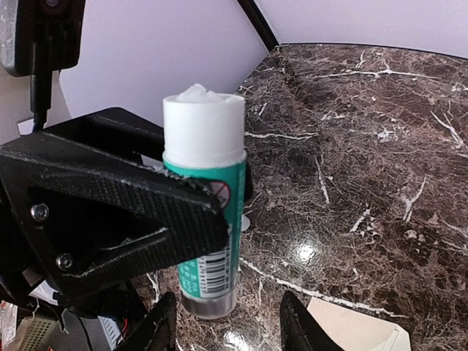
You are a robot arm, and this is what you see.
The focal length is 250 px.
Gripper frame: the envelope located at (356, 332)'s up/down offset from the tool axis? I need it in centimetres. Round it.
Down 16 cm.

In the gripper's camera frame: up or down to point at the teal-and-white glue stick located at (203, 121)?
Up.

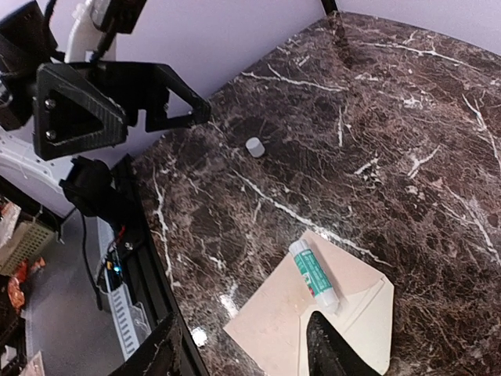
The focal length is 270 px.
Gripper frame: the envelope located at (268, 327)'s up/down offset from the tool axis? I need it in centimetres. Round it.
Down 17 cm.

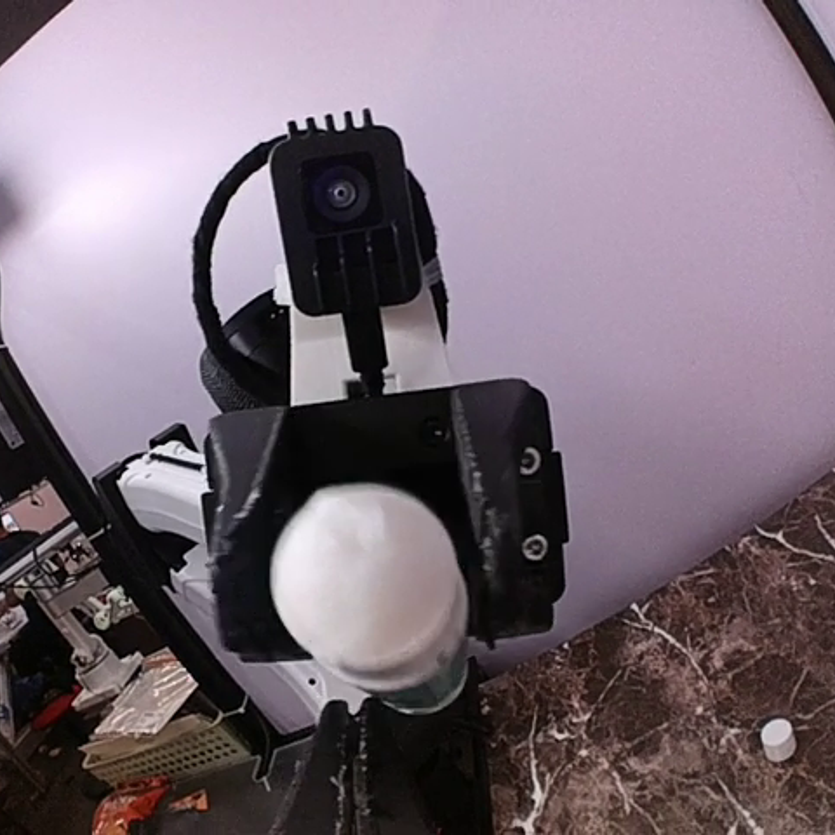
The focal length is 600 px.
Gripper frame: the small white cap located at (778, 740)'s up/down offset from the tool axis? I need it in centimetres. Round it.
Down 24 cm.

